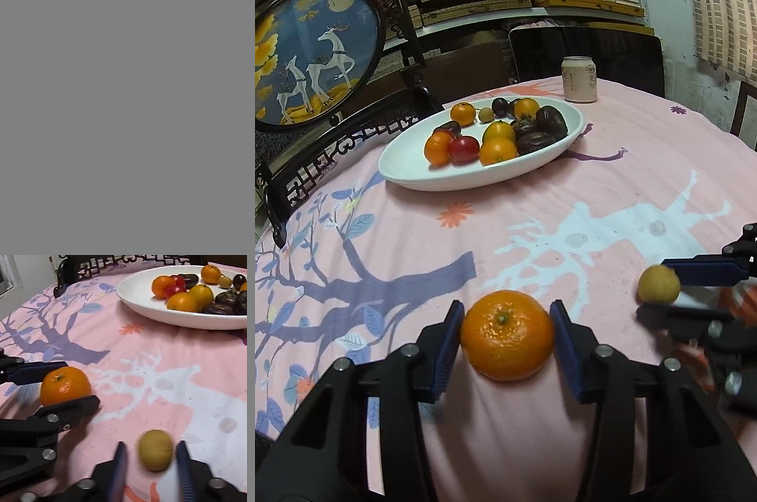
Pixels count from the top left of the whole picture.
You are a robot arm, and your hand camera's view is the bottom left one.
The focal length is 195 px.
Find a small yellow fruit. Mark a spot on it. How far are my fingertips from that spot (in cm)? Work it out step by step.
Where the fingertips would meet: pixel (153, 451), depth ≈ 12.9 cm
Small yellow fruit: pixel (156, 450), depth ≈ 11.1 cm
Forward = object depth - fingertip depth = 11.1 - 12.9 = -1.8 cm
Right of the fingertips ≈ 0.2 cm
Down from the fingertips ≈ -0.6 cm
Distance = sqrt(forward^2 + right^2 + down^2) = sqrt((-1.8)^2 + 0.2^2 + (-0.6)^2) = 1.9 cm
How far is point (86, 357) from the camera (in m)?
0.20
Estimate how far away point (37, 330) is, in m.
0.28
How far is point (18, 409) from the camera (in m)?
0.16
